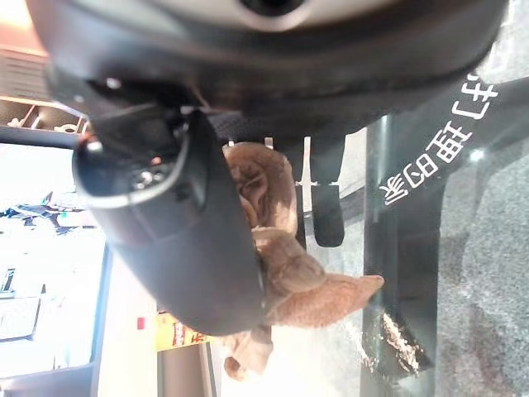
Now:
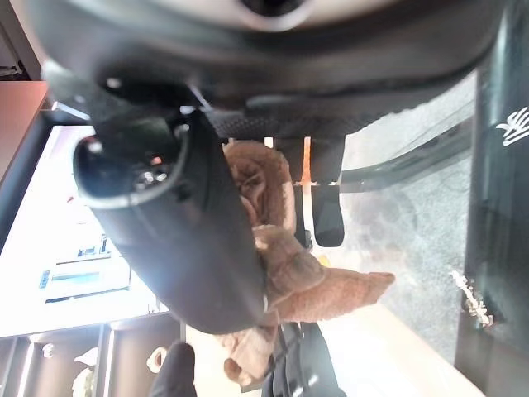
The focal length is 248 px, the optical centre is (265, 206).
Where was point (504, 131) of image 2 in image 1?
[385, 192]
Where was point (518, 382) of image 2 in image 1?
out of view
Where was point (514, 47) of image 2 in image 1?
[391, 121]
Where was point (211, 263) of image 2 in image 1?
on the gripper
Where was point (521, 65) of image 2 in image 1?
[396, 137]
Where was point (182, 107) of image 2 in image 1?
on the gripper
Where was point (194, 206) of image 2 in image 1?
on the gripper
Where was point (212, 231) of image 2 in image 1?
on the gripper
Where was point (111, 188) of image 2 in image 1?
on the gripper
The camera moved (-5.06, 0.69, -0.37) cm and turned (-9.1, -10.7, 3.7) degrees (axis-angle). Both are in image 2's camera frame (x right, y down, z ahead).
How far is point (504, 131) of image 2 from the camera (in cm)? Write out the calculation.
Same point in image 1: (385, 192)
Lens distortion: small
Corrected for the turn = (385, 192) rotated by (9.1, 10.7, -3.7) degrees = (450, 137)
Parallax in x = 450 - 504 = -54 px
Pixels from centre = 450 - 265 = 185 px
Depth = (focal length * move right - pixels from centre * move ahead) / parallax = (248 * (-5.06) - 185 * (-0.37)) / (-54) = (-1254.88 - (-68.45)) / (-54) = -1186.43 / (-54) = 22.0 cm
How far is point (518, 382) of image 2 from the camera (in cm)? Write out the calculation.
Same point in image 1: out of view, so can't triangulate
Depth by eye: about 22.2 cm
